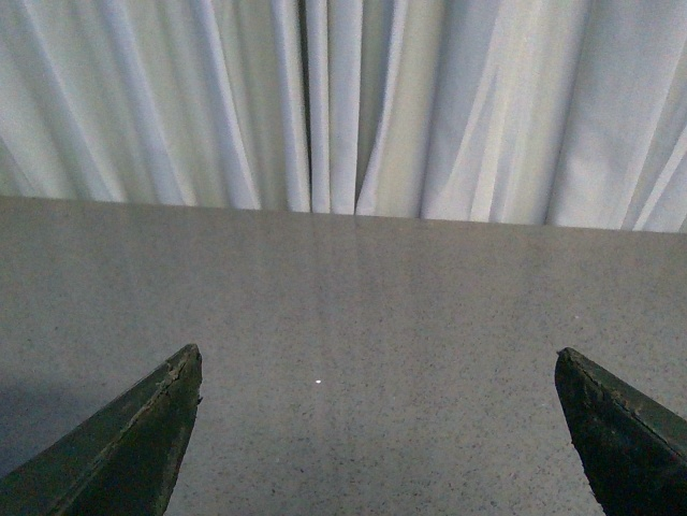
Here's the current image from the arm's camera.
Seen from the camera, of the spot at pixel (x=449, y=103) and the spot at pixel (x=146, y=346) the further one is the spot at pixel (x=449, y=103).
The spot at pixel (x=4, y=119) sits 70.7 cm from the camera.
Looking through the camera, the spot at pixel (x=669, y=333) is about 42.4 cm away.
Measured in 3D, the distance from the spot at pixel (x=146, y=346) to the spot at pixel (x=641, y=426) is 45.6 cm.
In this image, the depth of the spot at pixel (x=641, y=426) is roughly 7.3 cm.
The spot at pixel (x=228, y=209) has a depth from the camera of 72.7 cm.
